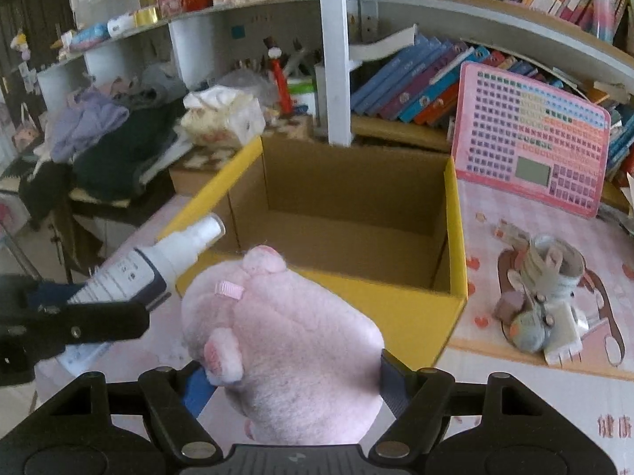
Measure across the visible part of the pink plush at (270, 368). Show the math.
Physical span ≈ 5.5 cm
Opposite edges: (239, 412), (328, 290)
Span in pixels = √((328 - 239)² + (412 - 290)²) = 151 px
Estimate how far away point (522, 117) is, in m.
0.42
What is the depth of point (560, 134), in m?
0.40
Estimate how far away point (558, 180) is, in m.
0.43
